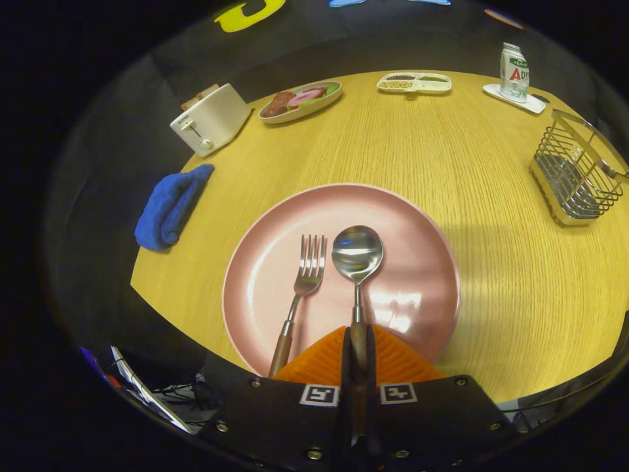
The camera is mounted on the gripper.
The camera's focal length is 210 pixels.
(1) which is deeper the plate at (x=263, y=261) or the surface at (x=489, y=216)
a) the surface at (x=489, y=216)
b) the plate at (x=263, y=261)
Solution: b) the plate at (x=263, y=261)
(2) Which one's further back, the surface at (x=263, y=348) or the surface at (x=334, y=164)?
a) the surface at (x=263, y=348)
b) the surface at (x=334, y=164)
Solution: b) the surface at (x=334, y=164)
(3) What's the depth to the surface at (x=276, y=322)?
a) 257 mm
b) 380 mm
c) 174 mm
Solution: c) 174 mm
